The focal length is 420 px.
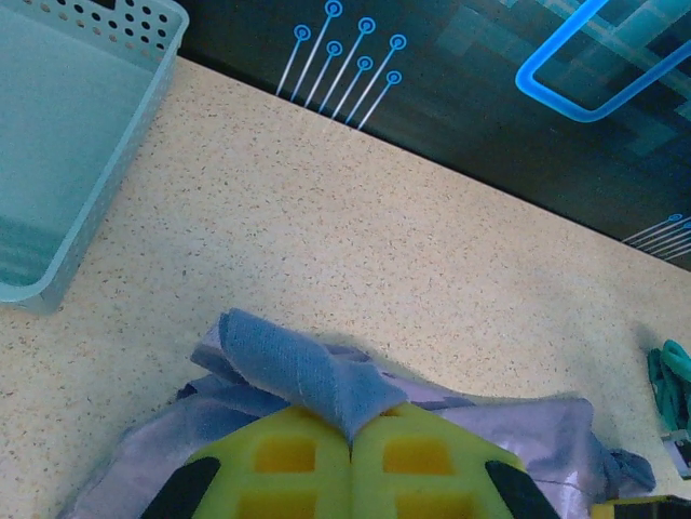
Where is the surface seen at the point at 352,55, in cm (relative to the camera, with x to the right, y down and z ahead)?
(0.8, -21.9, 45.1)

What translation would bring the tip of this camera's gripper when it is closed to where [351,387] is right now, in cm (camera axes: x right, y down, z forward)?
(0.0, -1.0, -1.4)

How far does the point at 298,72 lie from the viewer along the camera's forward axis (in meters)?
0.47

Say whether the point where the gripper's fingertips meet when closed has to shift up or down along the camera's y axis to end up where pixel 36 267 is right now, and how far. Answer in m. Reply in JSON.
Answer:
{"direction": "up", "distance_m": 0.027}

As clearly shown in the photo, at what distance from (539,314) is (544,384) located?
9.1 cm

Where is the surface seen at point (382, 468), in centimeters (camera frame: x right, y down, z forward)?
(0.6, 3.1, 6.2)

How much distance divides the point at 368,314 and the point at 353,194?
143 mm

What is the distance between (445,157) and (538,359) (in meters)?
0.29

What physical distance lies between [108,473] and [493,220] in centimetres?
51.3

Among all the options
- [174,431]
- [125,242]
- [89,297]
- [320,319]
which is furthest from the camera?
[320,319]

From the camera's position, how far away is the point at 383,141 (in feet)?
1.81

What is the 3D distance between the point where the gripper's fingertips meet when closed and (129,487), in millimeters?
269

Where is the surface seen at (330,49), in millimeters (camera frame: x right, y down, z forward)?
(-15, -224, 446)

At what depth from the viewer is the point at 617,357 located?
58.2 cm

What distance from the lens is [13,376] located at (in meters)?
0.29

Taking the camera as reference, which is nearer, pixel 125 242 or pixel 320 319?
pixel 125 242

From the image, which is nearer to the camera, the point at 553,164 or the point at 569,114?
the point at 569,114

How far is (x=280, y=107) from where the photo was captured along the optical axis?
0.49 meters

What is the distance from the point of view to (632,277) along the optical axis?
0.68 m

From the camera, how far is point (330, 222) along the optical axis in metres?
0.46

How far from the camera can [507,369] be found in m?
0.49

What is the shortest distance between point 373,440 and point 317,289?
0.36 metres

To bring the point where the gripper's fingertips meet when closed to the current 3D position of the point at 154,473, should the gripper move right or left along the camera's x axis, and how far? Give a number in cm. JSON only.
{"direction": "left", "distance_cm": 13.3}

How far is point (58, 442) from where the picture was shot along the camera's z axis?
0.949 feet

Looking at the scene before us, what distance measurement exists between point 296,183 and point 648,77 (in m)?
0.39

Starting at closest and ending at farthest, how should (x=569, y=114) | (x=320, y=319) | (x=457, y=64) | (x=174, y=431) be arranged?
(x=174, y=431) → (x=320, y=319) → (x=457, y=64) → (x=569, y=114)
